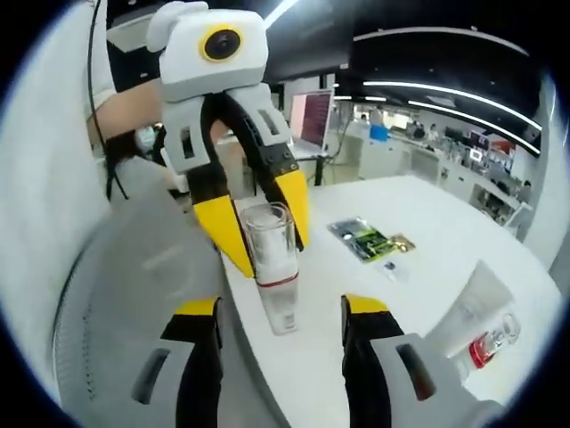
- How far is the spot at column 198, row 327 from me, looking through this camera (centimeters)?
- 6.9 centimeters
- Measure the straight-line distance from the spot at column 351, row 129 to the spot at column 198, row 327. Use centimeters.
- 368.7 centimeters
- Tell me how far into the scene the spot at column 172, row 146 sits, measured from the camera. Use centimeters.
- 9.7 centimeters
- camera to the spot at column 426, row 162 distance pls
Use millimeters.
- 1510 millimeters
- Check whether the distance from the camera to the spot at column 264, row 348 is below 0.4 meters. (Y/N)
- Y
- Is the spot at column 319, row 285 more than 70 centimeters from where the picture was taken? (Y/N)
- N
